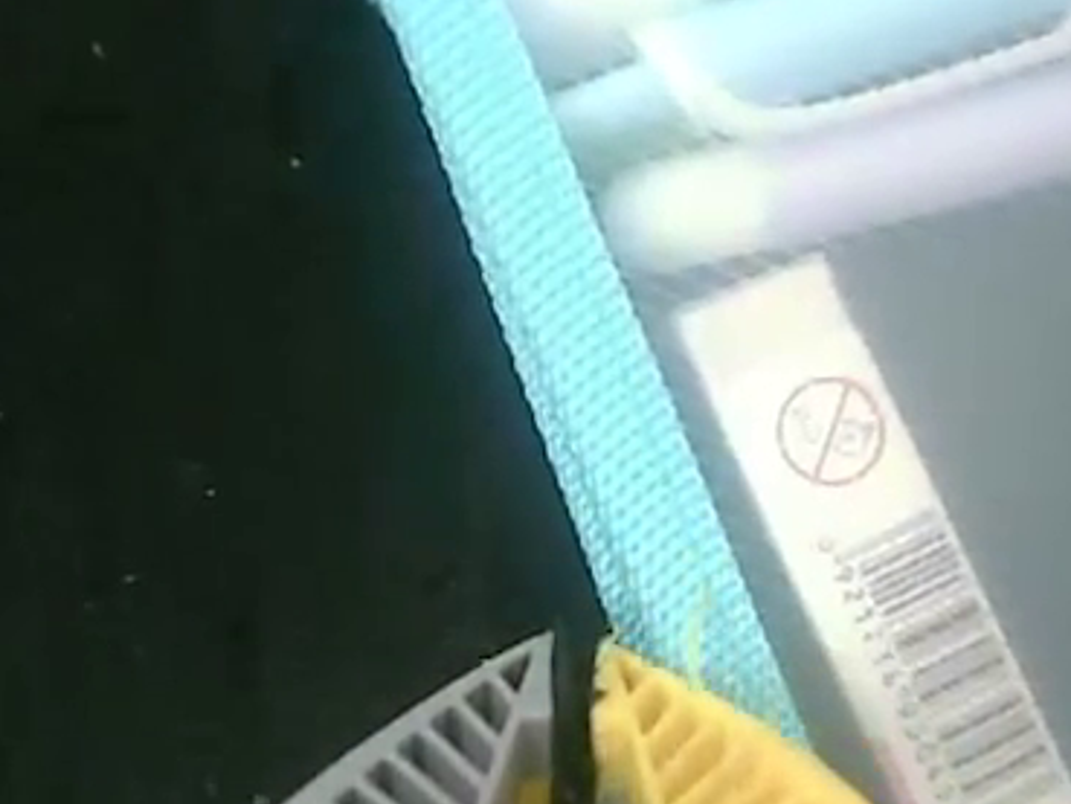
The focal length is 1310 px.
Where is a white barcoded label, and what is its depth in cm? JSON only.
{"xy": [892, 593], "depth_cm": 14.8}
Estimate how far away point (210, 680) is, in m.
0.164
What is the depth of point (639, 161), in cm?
15.5
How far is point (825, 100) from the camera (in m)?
0.157
